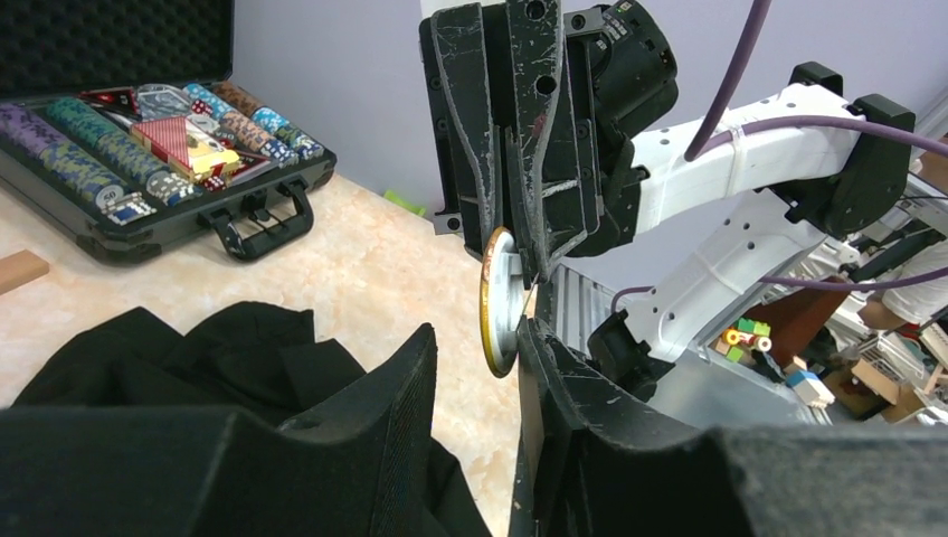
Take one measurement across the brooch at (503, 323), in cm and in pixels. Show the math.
Real size ≈ 4.2 cm
Edges: (503, 227), (503, 376)
Size in pixels = 376 - 227 = 149 px
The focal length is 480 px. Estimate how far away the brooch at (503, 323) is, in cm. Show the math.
Distance from the camera = focal length * real size / size in pixels = 480 * 4.2 / 149 = 13.5 cm
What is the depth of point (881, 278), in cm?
121.2
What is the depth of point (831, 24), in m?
0.594
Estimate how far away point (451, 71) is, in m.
0.190
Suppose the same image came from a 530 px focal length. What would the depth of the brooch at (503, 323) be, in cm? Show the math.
Distance from the camera = focal length * real size / size in pixels = 530 * 4.2 / 149 = 14.9 cm
